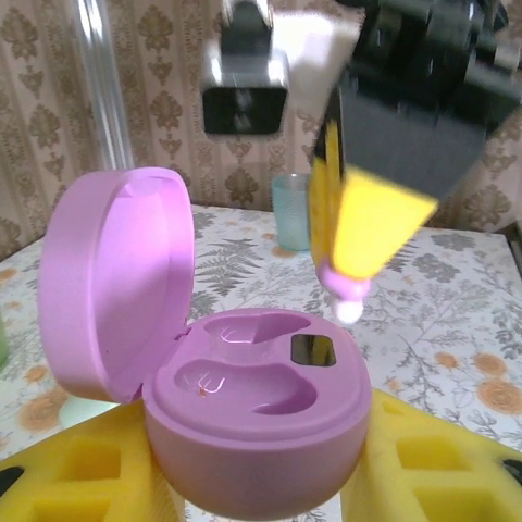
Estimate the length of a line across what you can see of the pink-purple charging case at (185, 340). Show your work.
Physical size ≈ 5.9 cm
Edges: (52, 217), (342, 486)
Size in the image = √((342 − 52)² + (486 − 217)²) = 396 px
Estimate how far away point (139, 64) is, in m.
0.757
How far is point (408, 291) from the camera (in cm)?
51.5
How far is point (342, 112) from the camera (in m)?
0.158
